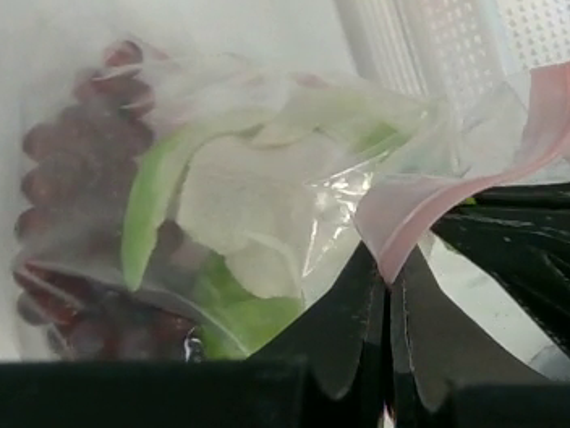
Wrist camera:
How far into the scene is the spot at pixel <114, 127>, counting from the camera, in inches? That's 14 in.
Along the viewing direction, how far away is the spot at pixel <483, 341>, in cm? It's about 9 cm away.
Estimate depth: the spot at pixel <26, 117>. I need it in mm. Roughly 352 mm.
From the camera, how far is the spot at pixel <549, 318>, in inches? 8 in from the camera.
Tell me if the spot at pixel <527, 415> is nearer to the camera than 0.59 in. Nope.
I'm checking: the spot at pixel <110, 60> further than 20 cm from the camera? Yep.
